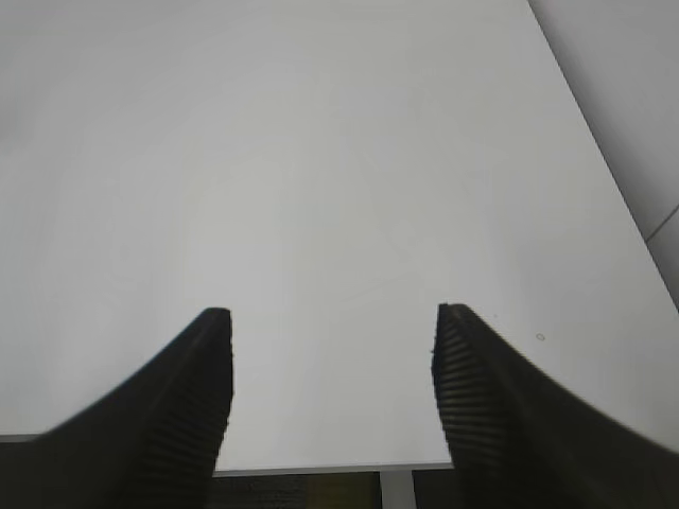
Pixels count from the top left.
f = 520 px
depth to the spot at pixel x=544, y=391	82 mm
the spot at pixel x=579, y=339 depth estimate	391 mm
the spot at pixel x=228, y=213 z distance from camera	432 mm
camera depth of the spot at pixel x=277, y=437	331 mm
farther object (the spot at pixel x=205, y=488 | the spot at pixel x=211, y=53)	The spot at pixel x=211, y=53
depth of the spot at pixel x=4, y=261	388 mm
